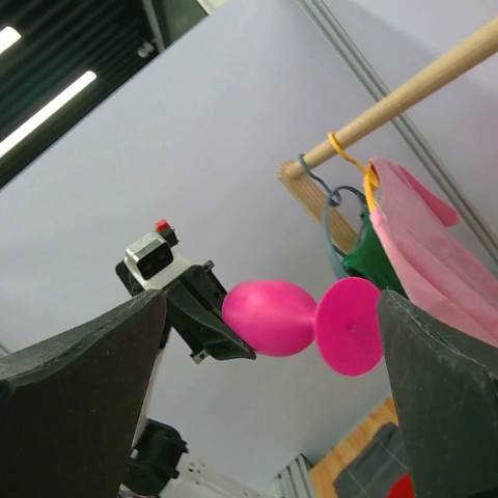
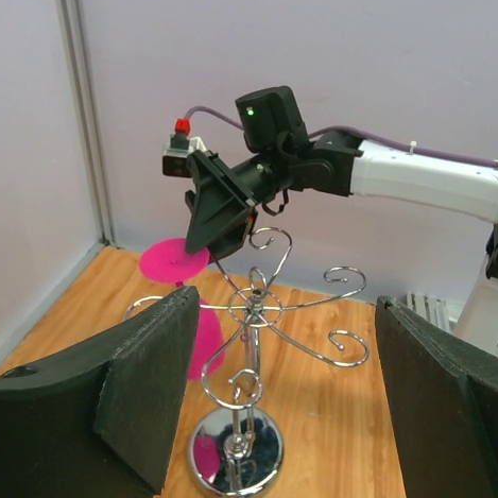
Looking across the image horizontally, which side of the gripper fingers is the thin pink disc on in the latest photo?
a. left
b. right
a. left

